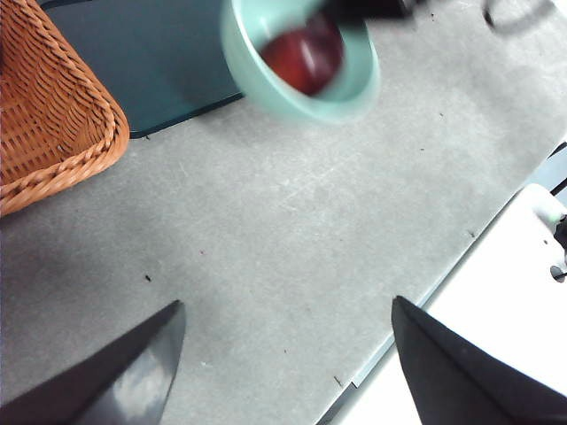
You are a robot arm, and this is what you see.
Tell me by how much the surface at (444,191) is farther from the camera than the surface at (344,277).

0.090 meters

the camera and the surface at (43,373) more than 0.5 meters apart? Yes or no?

No

whether the surface at (490,249) is farther from the viewer than the surface at (64,181)
Yes or no?

Yes

From the camera, how far is the surface at (414,112)?

0.478 meters

What depth would a depth sensor at the camera report for the surface at (174,83)?

0.368 meters

The surface at (344,277) from the surface at (490,249), distance?

0.176 meters

